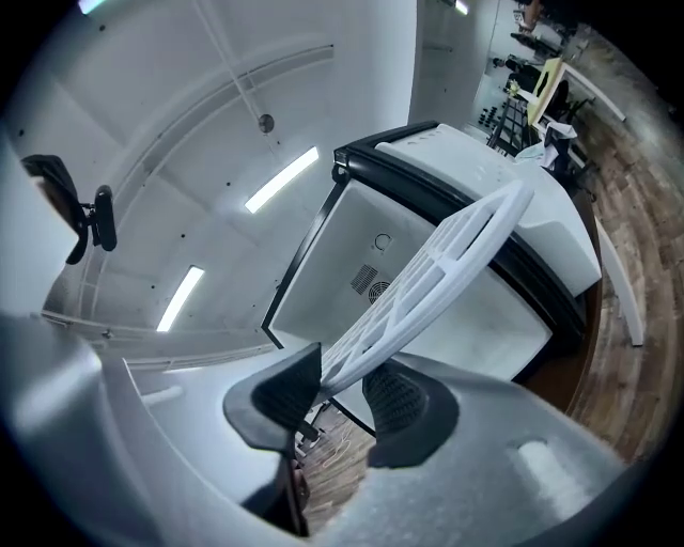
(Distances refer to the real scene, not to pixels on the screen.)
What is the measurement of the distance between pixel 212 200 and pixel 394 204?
2739 millimetres

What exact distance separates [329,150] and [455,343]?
337.7 centimetres

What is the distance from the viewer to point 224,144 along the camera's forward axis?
1509 millimetres

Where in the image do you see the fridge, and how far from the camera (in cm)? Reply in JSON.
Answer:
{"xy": [470, 322], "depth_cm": 33.1}

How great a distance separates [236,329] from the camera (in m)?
3.85

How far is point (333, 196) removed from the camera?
261mm

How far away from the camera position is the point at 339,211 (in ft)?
0.89

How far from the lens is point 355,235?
0.38 metres

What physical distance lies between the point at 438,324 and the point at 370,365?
15.68 inches

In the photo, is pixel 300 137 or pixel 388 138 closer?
pixel 388 138

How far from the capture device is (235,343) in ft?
11.69

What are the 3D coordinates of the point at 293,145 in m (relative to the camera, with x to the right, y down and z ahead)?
(-0.792, -1.992, 2.196)

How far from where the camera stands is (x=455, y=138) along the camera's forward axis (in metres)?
0.26

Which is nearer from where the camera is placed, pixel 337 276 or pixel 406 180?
pixel 406 180

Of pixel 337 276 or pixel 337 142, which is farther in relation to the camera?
pixel 337 142

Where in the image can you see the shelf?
[449, 258]

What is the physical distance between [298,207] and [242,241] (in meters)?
1.33

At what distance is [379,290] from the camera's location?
436 millimetres

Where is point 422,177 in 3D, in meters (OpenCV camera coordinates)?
(0.094, -0.105, 0.162)
